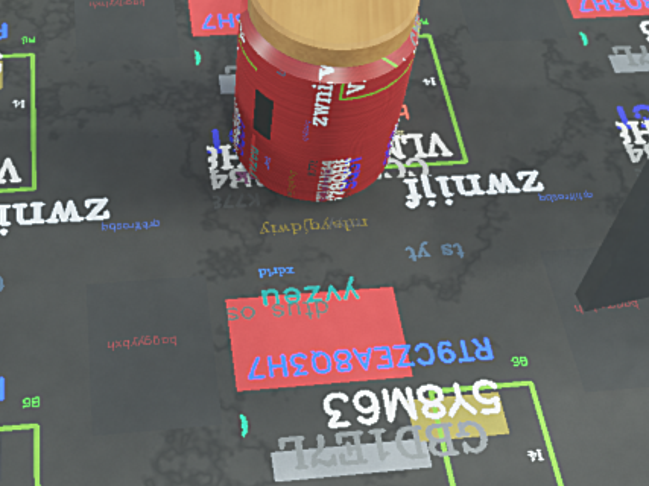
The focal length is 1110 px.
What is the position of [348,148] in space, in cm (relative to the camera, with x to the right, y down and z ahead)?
(1.2, -4.7, 54.6)

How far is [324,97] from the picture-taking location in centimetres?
51.3

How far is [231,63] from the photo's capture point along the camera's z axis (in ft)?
2.086

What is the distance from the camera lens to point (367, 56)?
1.643 ft

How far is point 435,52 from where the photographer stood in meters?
0.657

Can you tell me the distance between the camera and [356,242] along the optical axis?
573mm

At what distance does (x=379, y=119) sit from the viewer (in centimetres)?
54.0

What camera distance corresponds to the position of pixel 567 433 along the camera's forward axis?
52.3 centimetres

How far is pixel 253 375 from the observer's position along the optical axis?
522 millimetres

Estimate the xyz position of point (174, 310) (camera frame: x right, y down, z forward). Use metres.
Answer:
(-0.073, 0.033, 0.538)

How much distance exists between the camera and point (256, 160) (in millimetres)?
570
